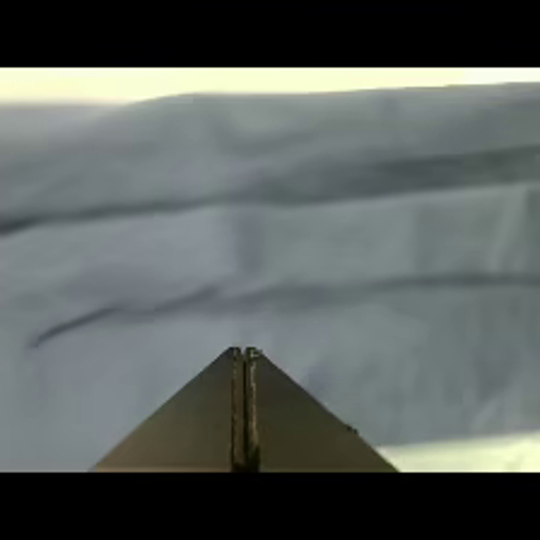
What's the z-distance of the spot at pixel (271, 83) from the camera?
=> 28.4 centimetres.
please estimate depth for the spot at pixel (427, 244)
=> 35.2 centimetres.
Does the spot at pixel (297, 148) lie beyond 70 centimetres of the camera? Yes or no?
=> No.
